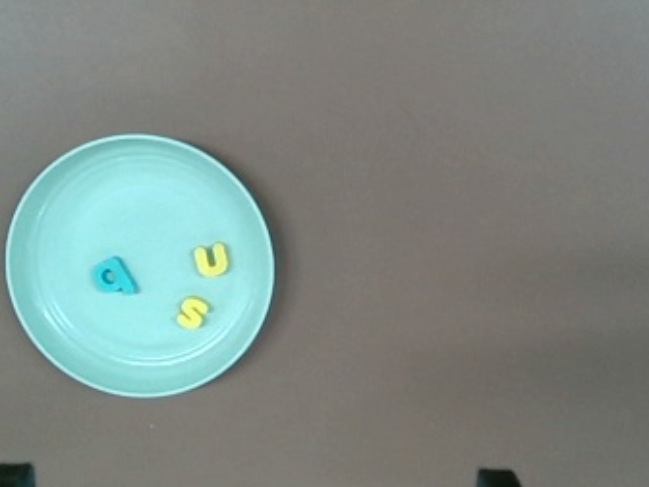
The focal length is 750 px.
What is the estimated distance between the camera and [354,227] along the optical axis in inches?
22.42

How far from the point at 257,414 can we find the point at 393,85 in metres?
0.28

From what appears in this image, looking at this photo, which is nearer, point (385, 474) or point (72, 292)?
point (72, 292)

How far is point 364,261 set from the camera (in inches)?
22.64

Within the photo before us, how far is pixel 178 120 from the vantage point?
55.3 centimetres

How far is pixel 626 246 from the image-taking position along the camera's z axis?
1.884 feet

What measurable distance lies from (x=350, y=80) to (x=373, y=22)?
0.04 meters

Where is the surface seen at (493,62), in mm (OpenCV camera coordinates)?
(124, -133, 547)

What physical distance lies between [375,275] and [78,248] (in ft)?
0.75

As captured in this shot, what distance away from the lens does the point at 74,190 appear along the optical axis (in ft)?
1.81

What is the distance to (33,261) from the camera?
0.56 meters

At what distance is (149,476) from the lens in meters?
0.61

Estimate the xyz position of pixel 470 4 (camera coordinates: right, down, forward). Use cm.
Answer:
(10.6, -17.4, 53.9)

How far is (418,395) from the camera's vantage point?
596 millimetres

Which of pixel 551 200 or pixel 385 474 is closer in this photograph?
pixel 551 200

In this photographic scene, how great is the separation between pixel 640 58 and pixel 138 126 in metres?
0.38

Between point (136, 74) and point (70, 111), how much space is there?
5.7 cm

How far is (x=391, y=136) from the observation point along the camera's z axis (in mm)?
557

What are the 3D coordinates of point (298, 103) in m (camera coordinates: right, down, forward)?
(-0.020, -0.104, 0.551)

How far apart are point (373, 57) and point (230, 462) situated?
338mm
